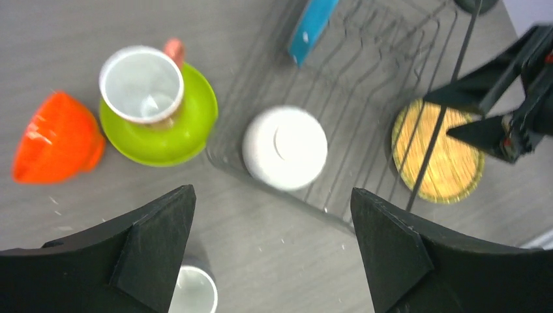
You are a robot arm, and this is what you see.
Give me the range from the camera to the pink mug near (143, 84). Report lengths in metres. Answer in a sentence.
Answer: Looking through the camera, the pink mug near (143, 84) is about 0.330 m away.
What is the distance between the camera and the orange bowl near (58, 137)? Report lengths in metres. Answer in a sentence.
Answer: The camera sees the orange bowl near (58, 137) at a depth of 0.280 m.
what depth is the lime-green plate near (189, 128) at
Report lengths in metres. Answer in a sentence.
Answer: The camera sees the lime-green plate near (189, 128) at a depth of 0.399 m.
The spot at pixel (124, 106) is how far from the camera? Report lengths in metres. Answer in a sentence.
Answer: The spot at pixel (124, 106) is at a depth of 0.306 m.
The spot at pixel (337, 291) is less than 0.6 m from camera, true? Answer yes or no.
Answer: yes
